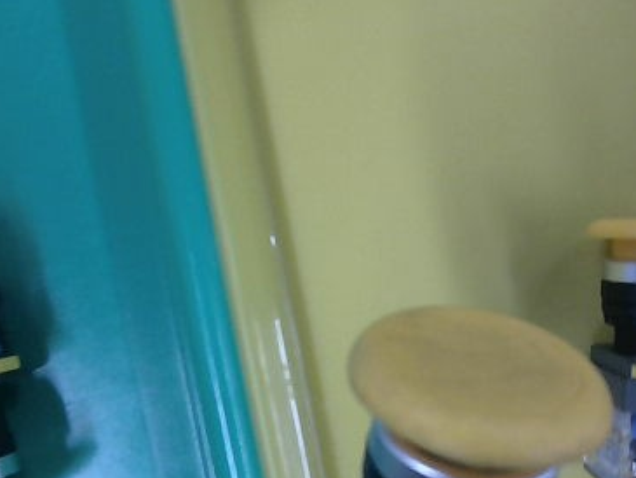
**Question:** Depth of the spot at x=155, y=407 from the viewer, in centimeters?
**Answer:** 24cm.

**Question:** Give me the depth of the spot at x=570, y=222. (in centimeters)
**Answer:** 25cm.

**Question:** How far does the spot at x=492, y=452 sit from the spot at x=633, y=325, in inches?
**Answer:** 5in.

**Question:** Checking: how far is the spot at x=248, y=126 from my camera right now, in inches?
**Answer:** 10in.

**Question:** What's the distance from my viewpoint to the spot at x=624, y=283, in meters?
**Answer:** 0.22m.

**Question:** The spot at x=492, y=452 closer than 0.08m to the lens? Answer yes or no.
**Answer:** No.

